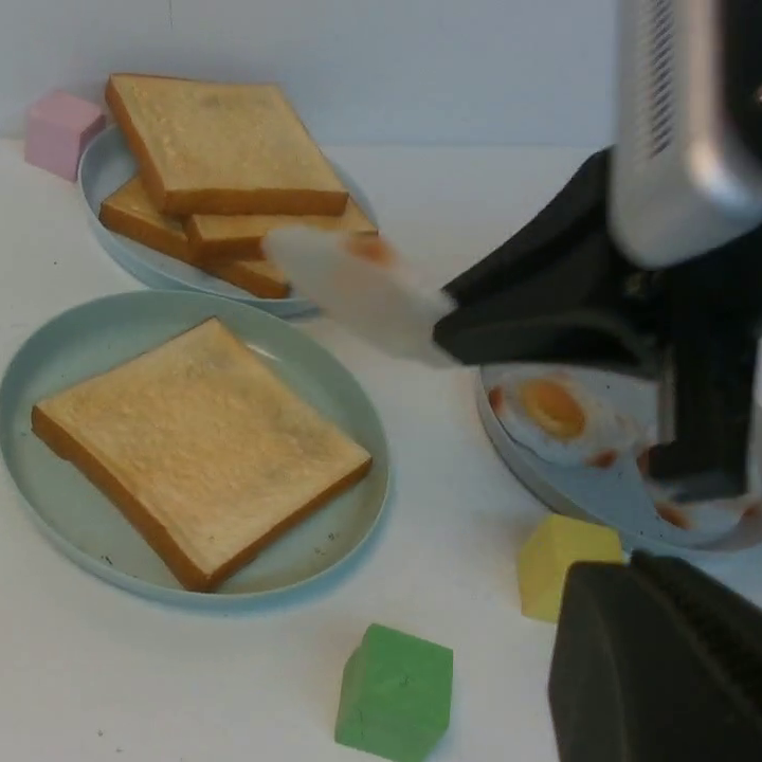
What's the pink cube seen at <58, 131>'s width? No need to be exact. 4cm
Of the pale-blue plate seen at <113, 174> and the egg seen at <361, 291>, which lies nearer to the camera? The egg
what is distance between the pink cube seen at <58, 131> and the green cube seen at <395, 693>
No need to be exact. 37cm
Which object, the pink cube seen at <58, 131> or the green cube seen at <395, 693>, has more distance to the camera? The pink cube
